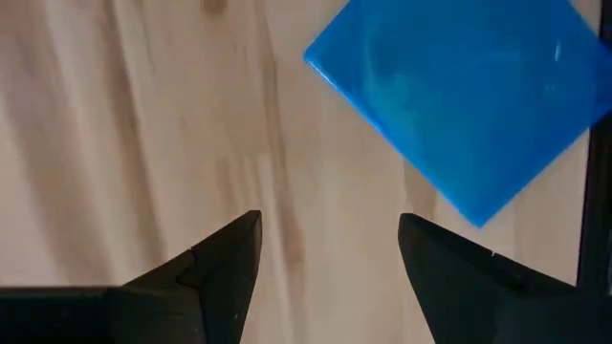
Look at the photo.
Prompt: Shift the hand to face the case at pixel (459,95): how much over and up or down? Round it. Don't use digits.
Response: right: ten centimetres / up: three centimetres

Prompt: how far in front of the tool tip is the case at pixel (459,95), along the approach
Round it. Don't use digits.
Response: thirteen centimetres

